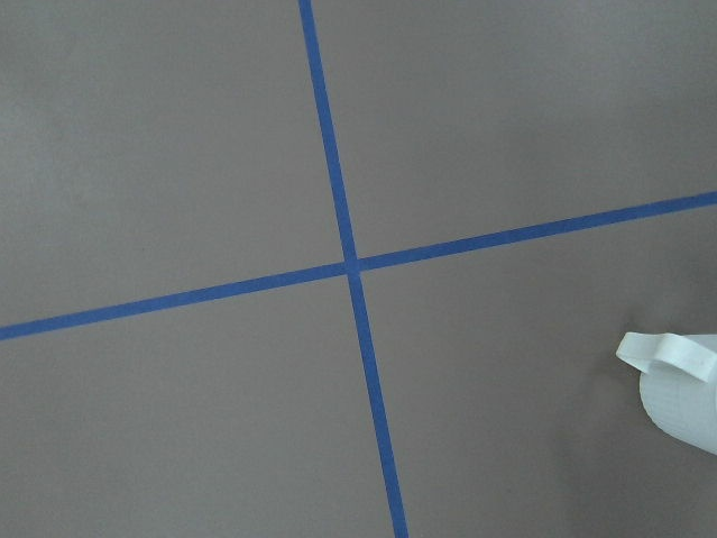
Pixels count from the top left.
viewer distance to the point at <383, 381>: 15.5 in
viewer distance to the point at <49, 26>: 16.9 in
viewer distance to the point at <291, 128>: 16.4 in
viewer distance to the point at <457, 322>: 15.6 in
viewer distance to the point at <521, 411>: 15.3 in
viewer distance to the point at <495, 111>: 16.2 in
